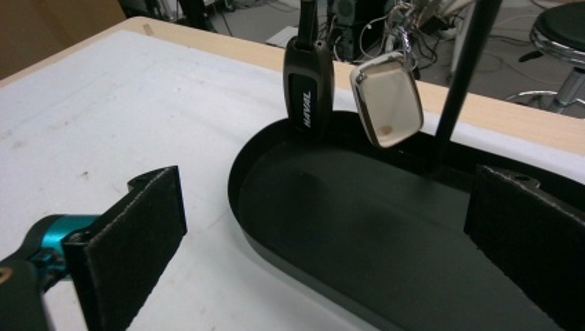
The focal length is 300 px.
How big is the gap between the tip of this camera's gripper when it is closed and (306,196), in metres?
0.149

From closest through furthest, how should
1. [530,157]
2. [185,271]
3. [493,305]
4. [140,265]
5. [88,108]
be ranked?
1. [140,265]
2. [493,305]
3. [185,271]
4. [530,157]
5. [88,108]

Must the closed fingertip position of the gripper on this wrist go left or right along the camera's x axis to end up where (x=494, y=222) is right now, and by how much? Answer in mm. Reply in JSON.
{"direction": "right", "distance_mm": 47}

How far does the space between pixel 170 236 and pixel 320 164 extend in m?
0.208

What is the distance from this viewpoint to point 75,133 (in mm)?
354

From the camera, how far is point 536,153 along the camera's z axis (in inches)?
10.54

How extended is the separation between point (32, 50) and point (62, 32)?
15.4 cm

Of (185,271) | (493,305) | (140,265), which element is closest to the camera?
(140,265)

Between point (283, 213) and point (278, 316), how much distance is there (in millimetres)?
80

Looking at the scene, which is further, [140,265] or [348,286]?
[348,286]

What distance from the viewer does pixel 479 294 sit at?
195 mm

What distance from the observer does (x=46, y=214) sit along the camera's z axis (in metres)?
0.273

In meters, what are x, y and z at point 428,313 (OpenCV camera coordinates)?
(0.088, 0.095, 0.191)

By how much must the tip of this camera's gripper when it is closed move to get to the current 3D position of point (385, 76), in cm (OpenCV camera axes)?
(4.8, -6.2, 6.7)

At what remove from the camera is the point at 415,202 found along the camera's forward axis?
0.802 ft

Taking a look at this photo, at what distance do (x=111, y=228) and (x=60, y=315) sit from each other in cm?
22.2

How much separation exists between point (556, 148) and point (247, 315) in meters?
0.303

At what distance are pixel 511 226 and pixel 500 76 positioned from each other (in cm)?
158.9

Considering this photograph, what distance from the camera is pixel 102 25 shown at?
5.064 feet

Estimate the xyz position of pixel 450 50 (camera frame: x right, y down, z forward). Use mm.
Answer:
(808, -588, 1512)

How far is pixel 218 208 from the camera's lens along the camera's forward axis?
0.861 feet

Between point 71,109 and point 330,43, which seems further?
point 330,43

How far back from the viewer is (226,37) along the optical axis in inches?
20.69

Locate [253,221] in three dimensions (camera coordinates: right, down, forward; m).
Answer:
(-0.032, 0.046, 0.249)

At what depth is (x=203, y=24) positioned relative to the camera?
1.265 metres

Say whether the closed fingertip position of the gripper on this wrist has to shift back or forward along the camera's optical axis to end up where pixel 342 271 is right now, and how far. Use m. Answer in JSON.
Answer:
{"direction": "forward", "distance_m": 0.102}

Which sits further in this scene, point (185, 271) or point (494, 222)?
point (185, 271)
